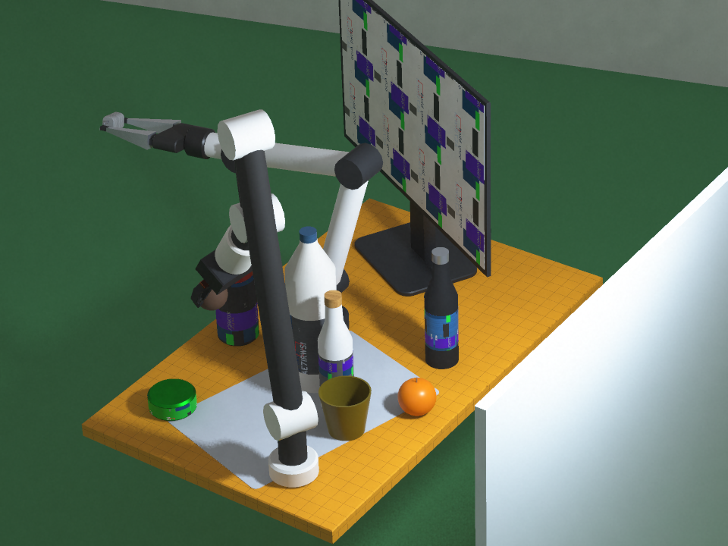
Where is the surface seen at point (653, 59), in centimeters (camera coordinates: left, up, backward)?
(-78.6, 58.0, -622.5)

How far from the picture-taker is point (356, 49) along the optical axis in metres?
4.352

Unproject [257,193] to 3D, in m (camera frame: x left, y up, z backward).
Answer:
(0.168, 0.125, -3.602)

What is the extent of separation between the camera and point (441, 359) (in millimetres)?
4077

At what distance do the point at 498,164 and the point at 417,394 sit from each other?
2034 mm

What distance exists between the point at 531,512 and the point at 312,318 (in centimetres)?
57.5

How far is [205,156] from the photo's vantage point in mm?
4180

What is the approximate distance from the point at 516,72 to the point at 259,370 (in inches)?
94.13

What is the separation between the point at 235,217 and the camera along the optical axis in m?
3.694

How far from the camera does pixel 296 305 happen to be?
3.945 metres

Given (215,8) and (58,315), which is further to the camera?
(215,8)

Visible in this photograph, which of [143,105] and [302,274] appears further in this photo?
[143,105]

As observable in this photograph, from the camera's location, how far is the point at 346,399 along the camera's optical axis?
395.7 centimetres

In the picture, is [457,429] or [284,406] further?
[457,429]

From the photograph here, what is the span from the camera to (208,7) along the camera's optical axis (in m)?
6.630

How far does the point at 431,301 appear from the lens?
401.7cm

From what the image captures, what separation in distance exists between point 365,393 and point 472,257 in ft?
1.206
